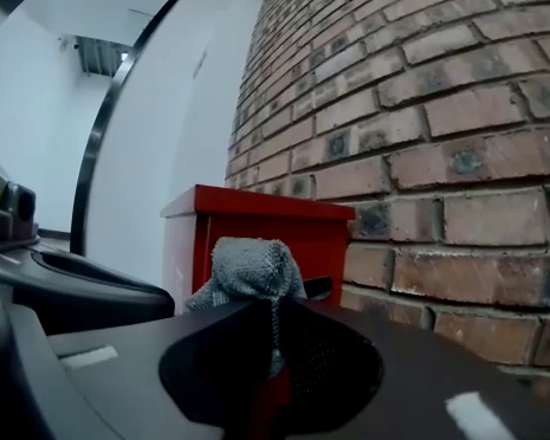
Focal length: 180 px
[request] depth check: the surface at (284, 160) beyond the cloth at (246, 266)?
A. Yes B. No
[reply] A. Yes
